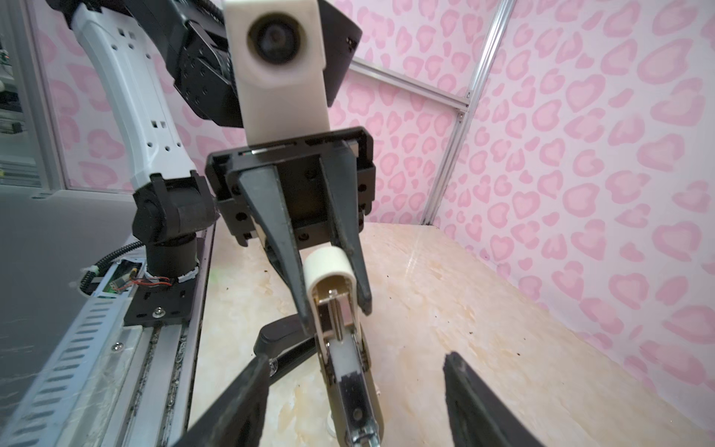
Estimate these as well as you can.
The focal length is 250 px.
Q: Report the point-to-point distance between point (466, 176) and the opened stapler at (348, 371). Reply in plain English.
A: That's roughly 84.8 centimeters.
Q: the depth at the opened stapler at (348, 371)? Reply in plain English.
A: About 13.5 centimeters.
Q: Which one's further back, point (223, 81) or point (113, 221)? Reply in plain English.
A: Point (113, 221), it's more distant.
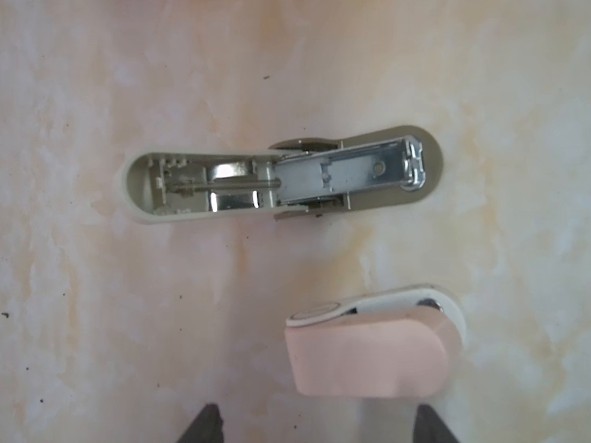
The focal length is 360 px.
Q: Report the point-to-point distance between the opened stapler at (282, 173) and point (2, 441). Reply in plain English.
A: That's roughly 30.4 centimeters.
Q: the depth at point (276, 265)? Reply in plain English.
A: About 16.8 centimeters.
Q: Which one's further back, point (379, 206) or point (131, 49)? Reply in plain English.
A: Point (131, 49), it's more distant.
